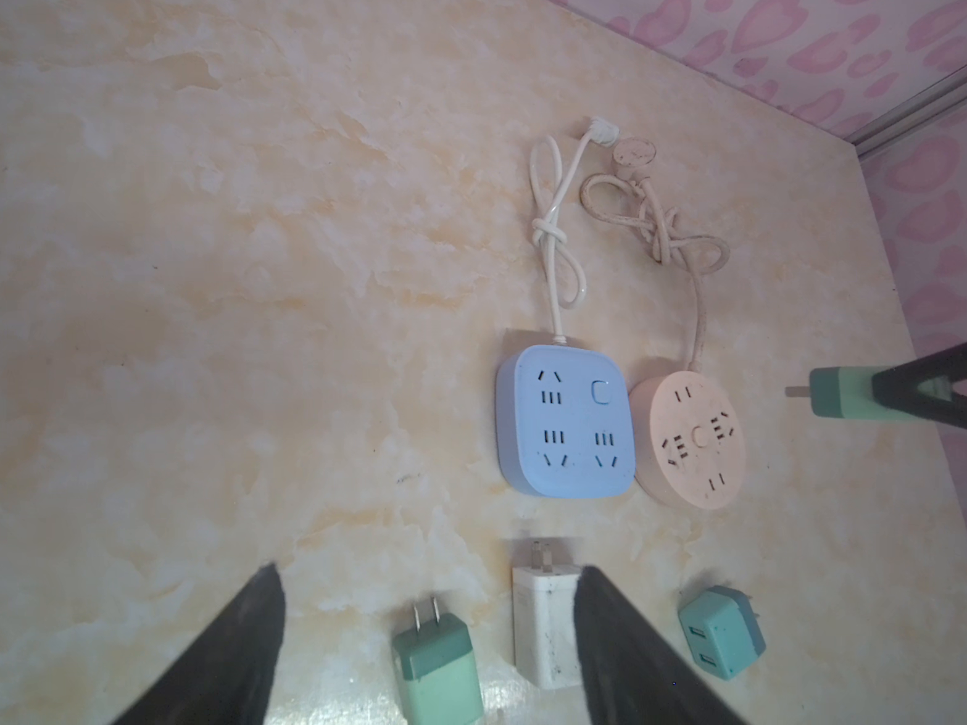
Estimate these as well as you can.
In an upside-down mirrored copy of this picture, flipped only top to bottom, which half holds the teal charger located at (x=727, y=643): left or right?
right

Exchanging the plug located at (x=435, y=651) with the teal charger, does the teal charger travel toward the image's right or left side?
left

